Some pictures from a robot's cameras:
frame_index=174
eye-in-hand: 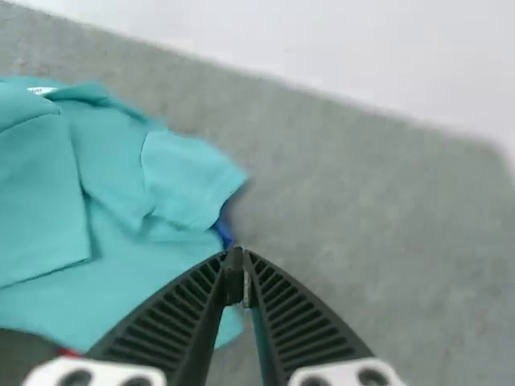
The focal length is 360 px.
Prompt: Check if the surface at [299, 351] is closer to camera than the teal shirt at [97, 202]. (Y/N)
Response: Y

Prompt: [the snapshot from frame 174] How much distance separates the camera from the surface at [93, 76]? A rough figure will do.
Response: around 0.40 m

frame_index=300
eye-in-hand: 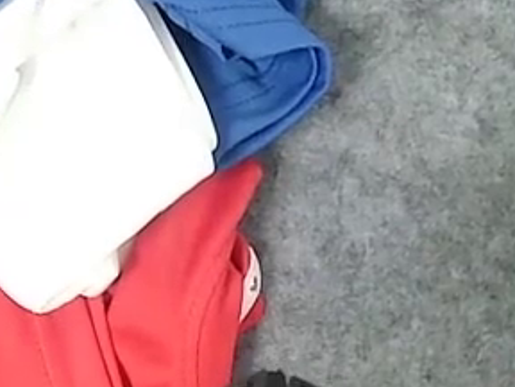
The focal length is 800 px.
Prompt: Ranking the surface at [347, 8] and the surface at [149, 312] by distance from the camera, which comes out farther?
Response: the surface at [347, 8]

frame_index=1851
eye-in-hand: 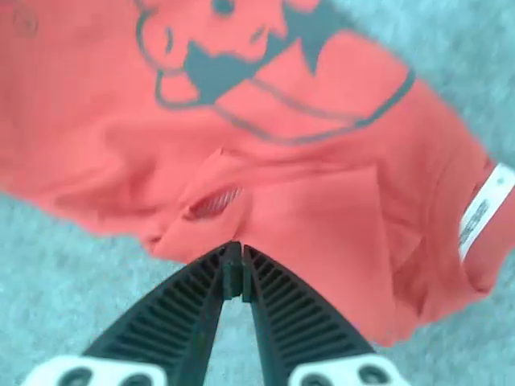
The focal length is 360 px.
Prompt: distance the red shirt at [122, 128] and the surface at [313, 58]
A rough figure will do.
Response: around 0.09 m

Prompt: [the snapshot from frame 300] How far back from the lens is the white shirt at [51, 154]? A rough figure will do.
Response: around 0.24 m

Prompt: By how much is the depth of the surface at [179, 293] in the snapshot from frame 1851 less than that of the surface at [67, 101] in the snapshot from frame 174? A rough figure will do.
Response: 0.19 m

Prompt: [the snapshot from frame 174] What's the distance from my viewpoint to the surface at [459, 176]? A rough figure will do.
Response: around 0.50 m

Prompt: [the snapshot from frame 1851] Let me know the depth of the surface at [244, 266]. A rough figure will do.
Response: around 0.12 m

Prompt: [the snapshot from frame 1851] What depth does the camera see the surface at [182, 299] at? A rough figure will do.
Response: around 0.10 m

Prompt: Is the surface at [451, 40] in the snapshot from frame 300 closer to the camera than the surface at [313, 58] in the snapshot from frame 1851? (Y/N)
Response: N

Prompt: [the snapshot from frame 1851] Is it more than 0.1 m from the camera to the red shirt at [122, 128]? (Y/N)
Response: Y

